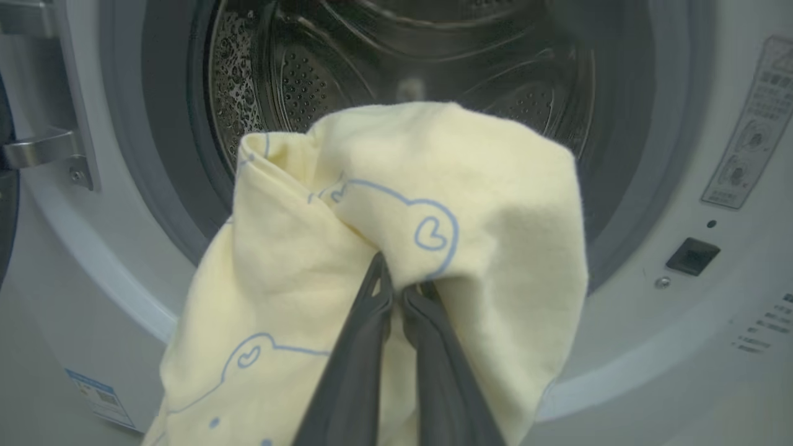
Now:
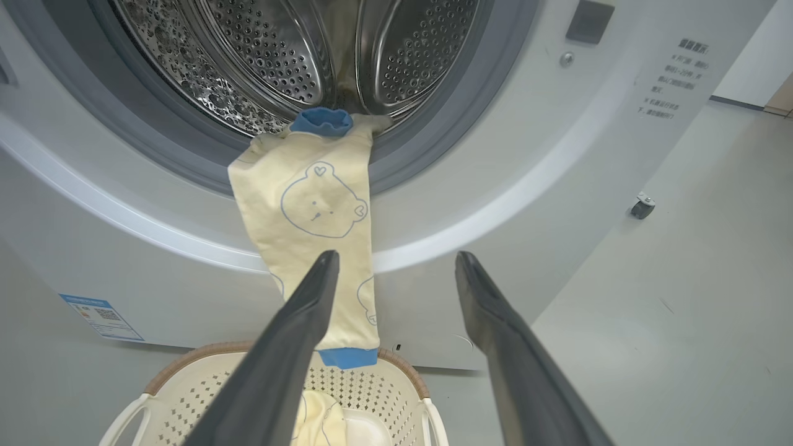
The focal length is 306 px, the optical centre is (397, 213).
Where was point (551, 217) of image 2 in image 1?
[614, 417]
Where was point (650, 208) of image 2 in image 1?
hidden
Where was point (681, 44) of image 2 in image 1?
[785, 298]
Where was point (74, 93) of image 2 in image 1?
[153, 206]
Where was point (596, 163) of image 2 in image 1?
[675, 380]
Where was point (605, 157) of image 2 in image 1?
[686, 377]
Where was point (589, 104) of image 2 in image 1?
[678, 326]
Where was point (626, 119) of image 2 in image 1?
[716, 350]
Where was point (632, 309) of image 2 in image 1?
out of view
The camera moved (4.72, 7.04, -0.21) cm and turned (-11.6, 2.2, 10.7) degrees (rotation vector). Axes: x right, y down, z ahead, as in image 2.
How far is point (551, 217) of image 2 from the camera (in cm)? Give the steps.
Same point in image 1: (614, 417)
Lens distortion: too large to triangulate
Depth ≈ 25.4 cm
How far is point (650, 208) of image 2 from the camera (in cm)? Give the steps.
Same point in image 1: hidden, so can't triangulate
Depth ≈ 82.8 cm
